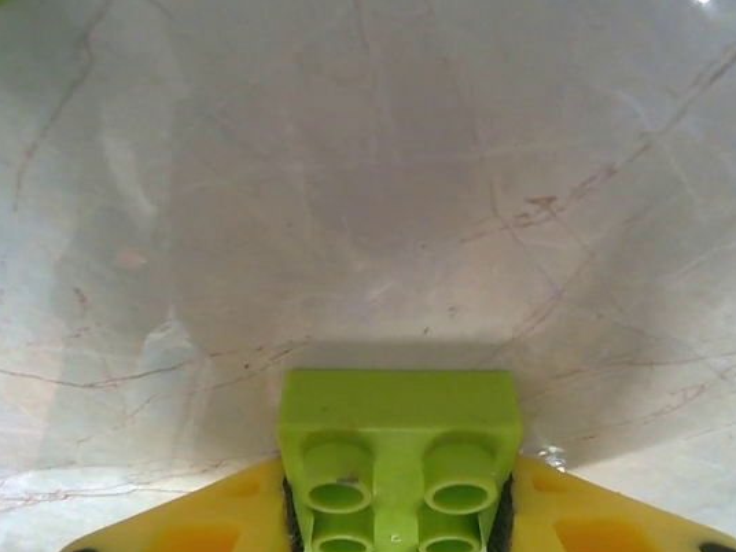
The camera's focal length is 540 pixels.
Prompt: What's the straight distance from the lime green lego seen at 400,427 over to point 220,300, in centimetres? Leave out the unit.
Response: 2.8

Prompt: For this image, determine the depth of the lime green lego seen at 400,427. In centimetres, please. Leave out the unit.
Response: 6.9

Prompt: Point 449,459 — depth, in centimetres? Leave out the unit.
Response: 6.9

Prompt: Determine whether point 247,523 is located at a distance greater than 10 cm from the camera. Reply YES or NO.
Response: NO.

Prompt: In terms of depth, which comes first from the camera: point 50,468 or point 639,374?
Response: point 639,374

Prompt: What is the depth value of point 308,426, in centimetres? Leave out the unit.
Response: 7.0

